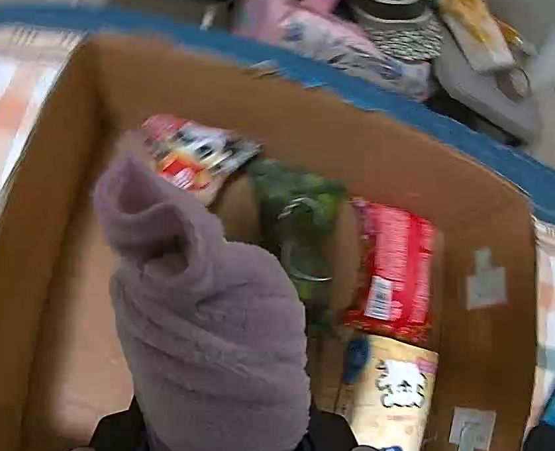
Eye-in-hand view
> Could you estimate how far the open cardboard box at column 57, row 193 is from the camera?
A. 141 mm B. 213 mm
B.
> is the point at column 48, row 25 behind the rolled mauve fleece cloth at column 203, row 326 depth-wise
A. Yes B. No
A.
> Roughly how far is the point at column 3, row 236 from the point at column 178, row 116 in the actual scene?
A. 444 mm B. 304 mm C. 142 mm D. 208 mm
C.
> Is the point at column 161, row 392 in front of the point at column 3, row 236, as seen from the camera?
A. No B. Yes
B.
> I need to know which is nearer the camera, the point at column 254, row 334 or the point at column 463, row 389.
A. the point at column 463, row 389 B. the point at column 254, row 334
B.
